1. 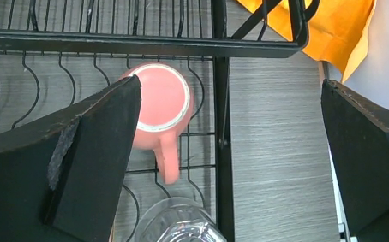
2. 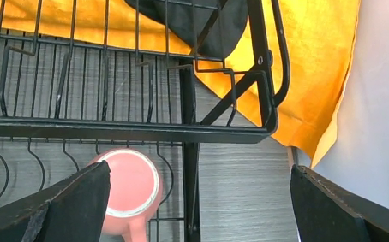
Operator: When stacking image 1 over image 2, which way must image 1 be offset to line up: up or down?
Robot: down
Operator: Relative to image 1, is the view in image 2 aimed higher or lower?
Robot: higher
